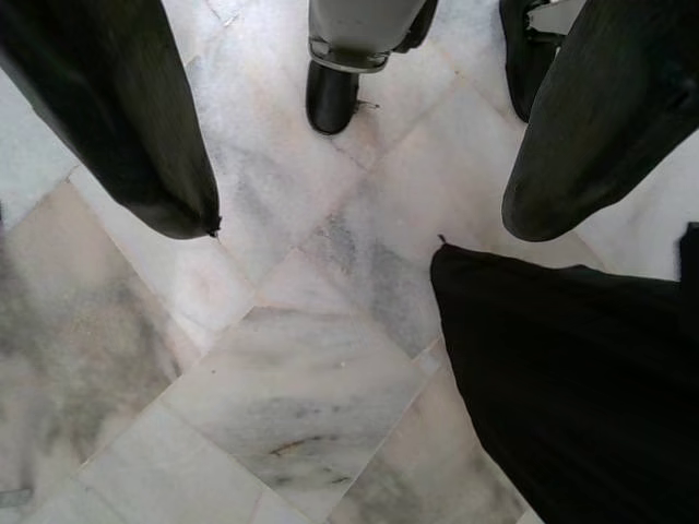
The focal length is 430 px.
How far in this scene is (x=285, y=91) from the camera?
595mm

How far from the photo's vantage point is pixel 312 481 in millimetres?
697

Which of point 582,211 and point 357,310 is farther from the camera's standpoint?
point 357,310

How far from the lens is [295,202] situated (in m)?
0.62

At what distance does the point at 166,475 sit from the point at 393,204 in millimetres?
544

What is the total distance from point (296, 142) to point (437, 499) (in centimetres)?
61.7

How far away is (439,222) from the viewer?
2.134ft

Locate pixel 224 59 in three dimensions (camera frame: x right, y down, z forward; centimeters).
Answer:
(-16.5, -27.6, 57.8)

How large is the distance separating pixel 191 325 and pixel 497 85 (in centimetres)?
56.7

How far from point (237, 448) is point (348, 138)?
0.50 m

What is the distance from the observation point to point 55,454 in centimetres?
64.9

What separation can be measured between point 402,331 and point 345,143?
29.2cm

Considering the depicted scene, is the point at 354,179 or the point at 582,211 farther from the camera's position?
the point at 354,179

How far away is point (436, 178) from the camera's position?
0.64 meters

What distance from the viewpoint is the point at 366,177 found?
0.63 meters

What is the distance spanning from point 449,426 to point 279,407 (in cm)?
27.6

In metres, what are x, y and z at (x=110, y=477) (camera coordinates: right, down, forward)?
(-0.365, 0.325, 0.662)

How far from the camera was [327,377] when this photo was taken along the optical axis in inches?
26.31

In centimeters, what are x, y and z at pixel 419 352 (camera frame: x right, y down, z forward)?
(11.2, 13.3, 67.8)

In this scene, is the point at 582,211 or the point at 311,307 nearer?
the point at 582,211

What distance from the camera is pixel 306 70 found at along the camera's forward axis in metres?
0.59
